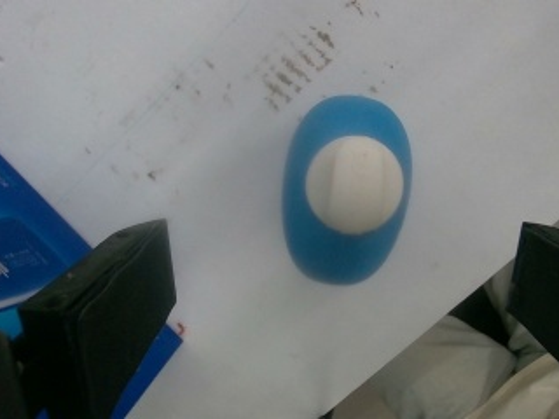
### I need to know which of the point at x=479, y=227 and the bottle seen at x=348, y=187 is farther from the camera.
point at x=479, y=227

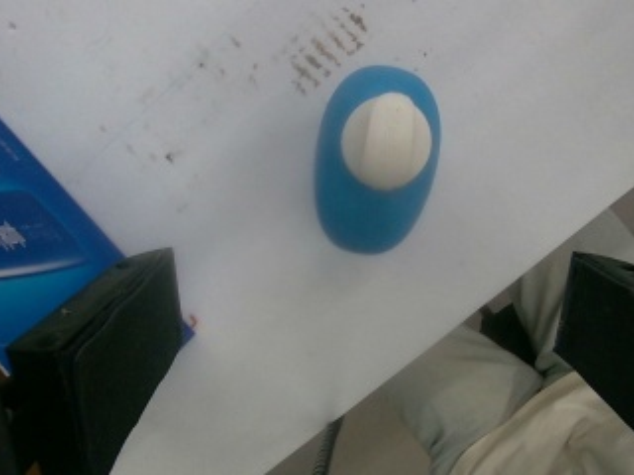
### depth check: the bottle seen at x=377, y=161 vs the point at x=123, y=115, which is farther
point at x=123, y=115

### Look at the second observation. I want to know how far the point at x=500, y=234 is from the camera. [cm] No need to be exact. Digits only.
34

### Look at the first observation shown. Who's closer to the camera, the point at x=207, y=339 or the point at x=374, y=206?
point at x=374, y=206

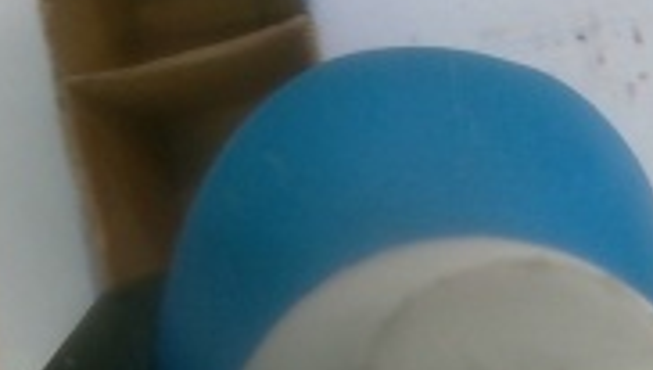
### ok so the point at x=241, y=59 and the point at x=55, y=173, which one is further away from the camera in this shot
point at x=55, y=173

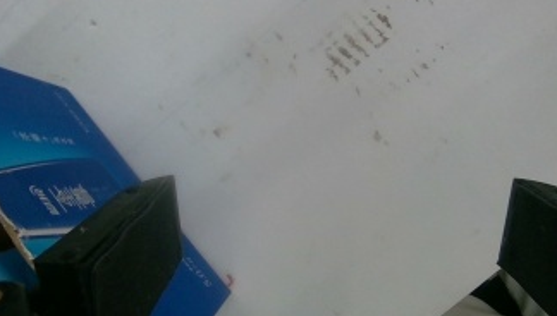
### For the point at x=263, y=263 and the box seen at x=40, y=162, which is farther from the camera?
point at x=263, y=263

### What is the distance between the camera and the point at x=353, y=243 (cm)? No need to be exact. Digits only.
33

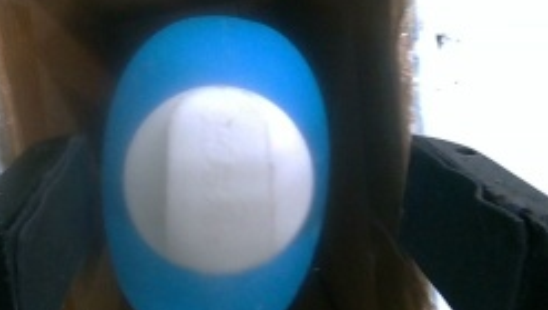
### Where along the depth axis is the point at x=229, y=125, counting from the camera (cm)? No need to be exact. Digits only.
7

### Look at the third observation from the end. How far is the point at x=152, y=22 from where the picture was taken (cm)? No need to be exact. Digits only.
46

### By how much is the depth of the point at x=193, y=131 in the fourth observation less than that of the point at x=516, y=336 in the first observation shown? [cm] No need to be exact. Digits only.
14

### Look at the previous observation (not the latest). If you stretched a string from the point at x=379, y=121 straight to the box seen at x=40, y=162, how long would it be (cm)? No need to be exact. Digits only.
26

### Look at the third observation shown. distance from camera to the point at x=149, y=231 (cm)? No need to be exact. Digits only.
36

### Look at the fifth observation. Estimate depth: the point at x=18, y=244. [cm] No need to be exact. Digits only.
6

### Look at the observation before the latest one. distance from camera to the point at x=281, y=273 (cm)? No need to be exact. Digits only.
34

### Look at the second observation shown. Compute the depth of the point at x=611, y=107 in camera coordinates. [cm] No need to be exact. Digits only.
33

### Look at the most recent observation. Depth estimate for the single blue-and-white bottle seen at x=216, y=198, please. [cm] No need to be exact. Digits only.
8

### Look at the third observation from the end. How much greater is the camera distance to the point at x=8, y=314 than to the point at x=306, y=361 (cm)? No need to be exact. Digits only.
41

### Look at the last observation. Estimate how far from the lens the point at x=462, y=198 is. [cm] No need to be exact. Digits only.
8

